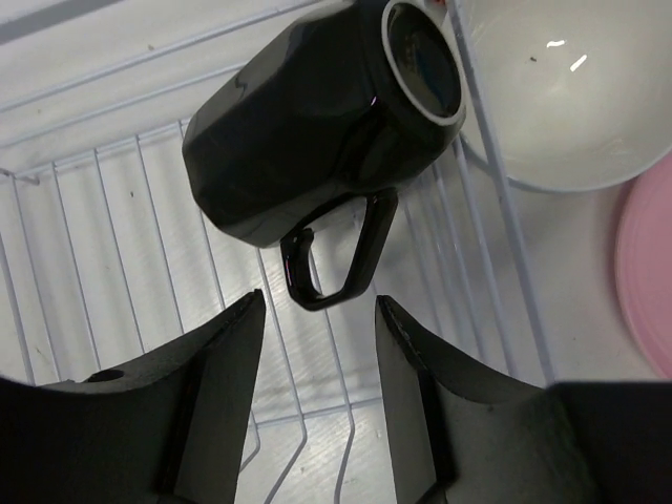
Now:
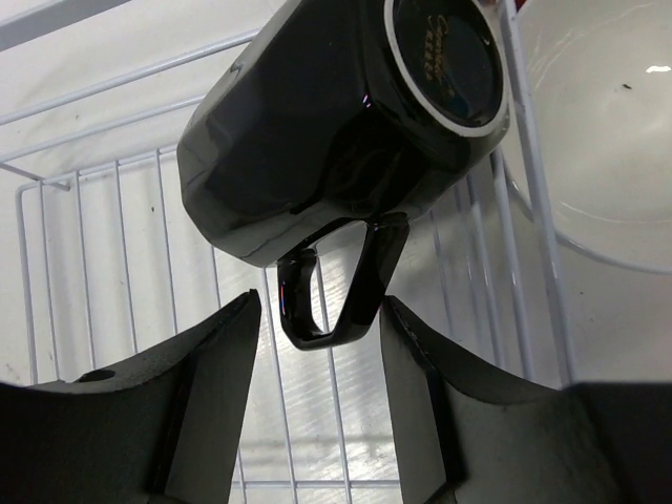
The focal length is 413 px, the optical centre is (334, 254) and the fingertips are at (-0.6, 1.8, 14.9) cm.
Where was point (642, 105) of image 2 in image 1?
[545, 73]
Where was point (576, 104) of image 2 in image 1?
[498, 74]
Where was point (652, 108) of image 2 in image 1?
[553, 75]
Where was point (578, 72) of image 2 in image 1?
[497, 49]
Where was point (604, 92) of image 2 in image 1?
[516, 65]
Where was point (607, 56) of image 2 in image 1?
[517, 35]
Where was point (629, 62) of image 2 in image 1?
[533, 39]
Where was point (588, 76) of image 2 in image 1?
[504, 51]
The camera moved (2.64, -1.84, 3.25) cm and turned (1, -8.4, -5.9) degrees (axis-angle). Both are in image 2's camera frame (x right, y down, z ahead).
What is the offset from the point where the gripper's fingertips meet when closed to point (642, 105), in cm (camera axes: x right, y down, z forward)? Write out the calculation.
In image 1: (545, 73)
Lens distortion: small
With the camera's turn undone = (545, 73) rotated by (-1, 8.4, 5.9) degrees = (646, 92)
Disparity in y = 92 − 105 = -13 px
Pixels from centre = 92 − 254 = -162 px
Depth = (focal length × move down − pixels from centre × move ahead) ÷ disparity = (413 × (-1.84) − (-162) × 3.25) ÷ (-13) = (-759.92 − (-526.5)) ÷ (-13) = -233.42 ÷ (-13) = 18.0 cm
Right of the camera ≈ 13.6 cm
Down from the camera ≈ -6.6 cm
Offset = (right, down, depth) − fingertips = (13.6, -6.6, 18.0) − (-0.6, 1.8, 14.9) = (14.2, -8.4, 3.1) cm
Between the fingers? no
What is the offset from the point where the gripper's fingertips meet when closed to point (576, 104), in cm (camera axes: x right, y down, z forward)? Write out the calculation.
In image 1: (498, 74)
Lens distortion: small
With the camera's turn undone = (498, 74) rotated by (-1, 8.4, 5.9) degrees = (591, 91)
Disparity in x = 591 − 576 = 15 px
Pixels from centre = 591 − 334 = 257 px
Depth = (focal length × move right − pixels from centre × move ahead) ÷ disparity = (413 × 2.64 − 257 × 3.25) ÷ 15 = (1090.32 − 835.25) ÷ 15 = 255.07 ÷ 15 = 17.0 cm
Right of the camera ≈ 10.1 cm
Down from the camera ≈ -6.3 cm
Offset = (right, down, depth) − fingertips = (10.1, -6.3, 17.0) − (-0.6, 1.8, 14.9) = (10.7, -8.1, 2.1) cm
Between the fingers? no
